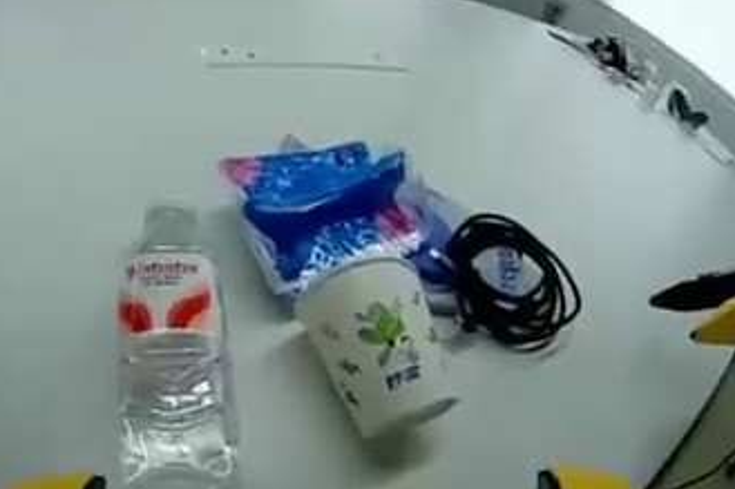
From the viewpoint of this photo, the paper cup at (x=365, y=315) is 9.0 inches away.
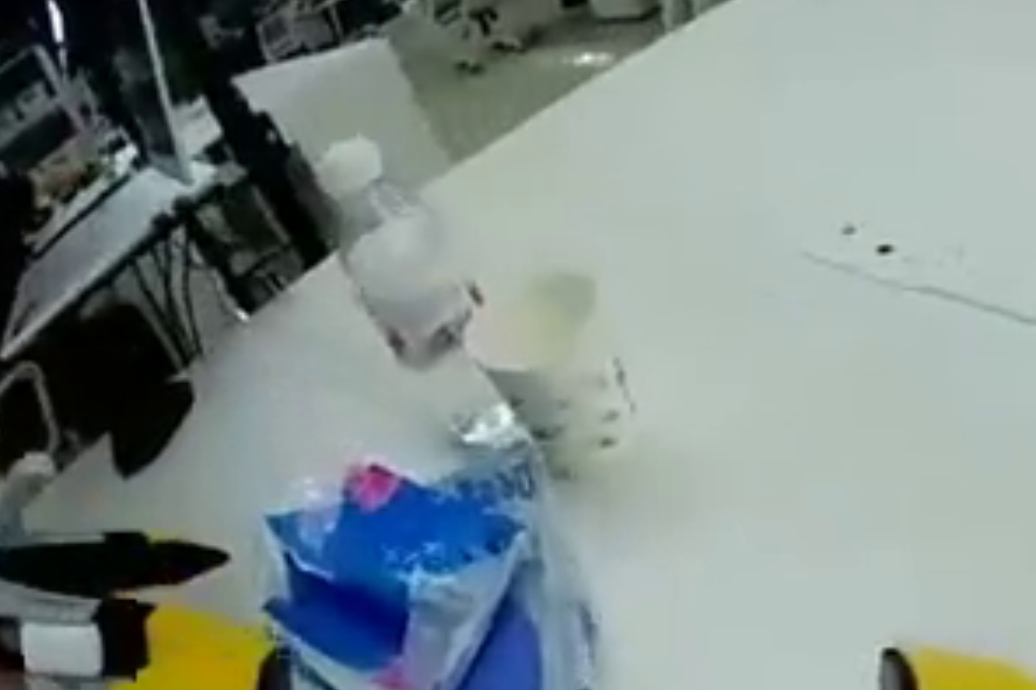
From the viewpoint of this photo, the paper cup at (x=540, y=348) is 12.4 inches away.
